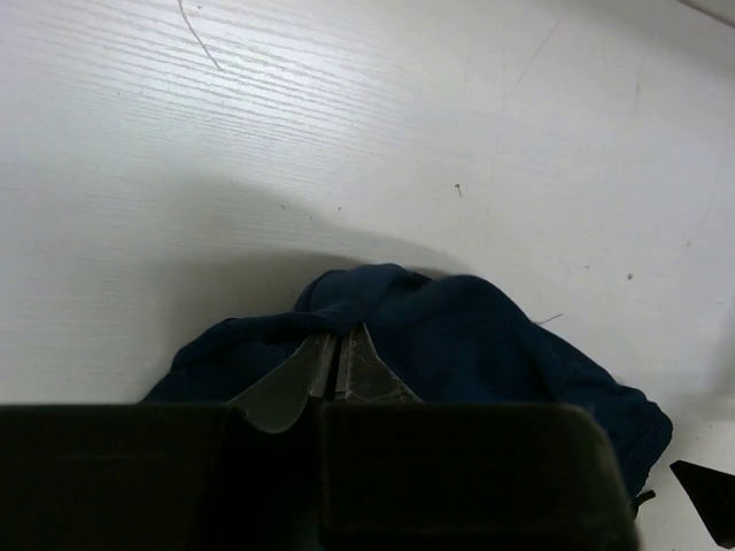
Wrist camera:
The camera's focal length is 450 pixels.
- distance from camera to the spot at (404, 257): 32.4 cm
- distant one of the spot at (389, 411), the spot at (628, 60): the spot at (628, 60)
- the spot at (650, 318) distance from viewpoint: 43.4 cm
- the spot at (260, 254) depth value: 28.8 cm
